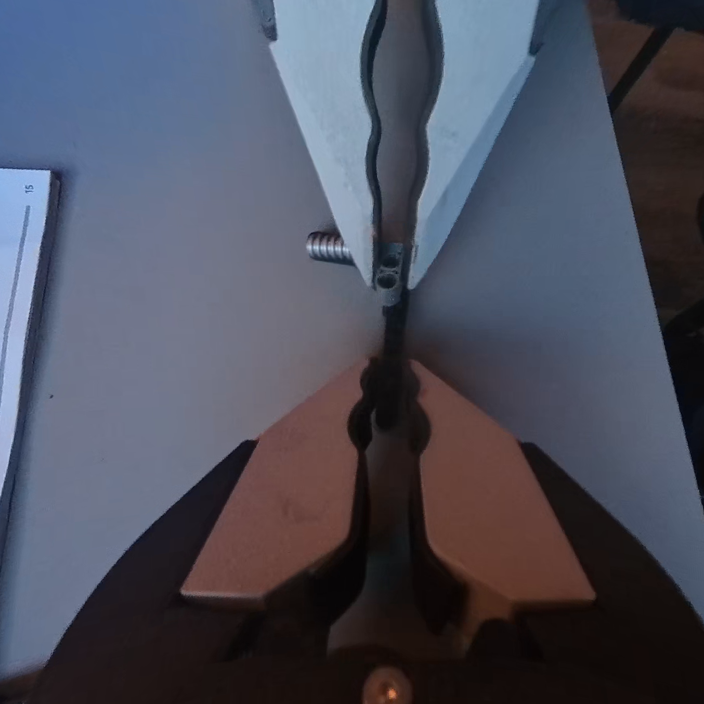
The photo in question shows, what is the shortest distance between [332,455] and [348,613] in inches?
2.75

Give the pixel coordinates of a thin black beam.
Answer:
(392,351)

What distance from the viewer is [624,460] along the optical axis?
148mm

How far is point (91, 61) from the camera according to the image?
0.638ft

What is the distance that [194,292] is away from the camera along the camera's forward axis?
16.2cm

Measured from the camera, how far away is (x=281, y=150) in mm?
187

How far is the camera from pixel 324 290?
165 mm

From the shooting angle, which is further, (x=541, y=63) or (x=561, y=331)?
(x=541, y=63)

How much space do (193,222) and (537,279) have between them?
138mm

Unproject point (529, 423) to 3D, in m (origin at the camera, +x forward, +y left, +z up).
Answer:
(0.151, -0.068, -0.028)

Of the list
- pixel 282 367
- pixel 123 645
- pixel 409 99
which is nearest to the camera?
pixel 123 645

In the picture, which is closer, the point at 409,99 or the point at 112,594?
the point at 112,594

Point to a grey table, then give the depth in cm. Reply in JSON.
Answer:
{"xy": [163, 119], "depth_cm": 18.7}

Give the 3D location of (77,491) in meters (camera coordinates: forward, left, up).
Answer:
(0.135, 0.084, -0.045)

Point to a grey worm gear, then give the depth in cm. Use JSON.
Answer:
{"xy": [327, 247], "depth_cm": 15.9}

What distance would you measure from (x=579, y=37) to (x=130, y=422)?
10.89 inches

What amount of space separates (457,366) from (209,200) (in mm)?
115

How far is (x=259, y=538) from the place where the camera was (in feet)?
0.23

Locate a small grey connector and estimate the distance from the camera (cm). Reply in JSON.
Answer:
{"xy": [390, 273], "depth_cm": 13.4}

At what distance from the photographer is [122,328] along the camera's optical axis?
15.5cm

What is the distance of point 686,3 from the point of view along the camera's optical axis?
0.775ft
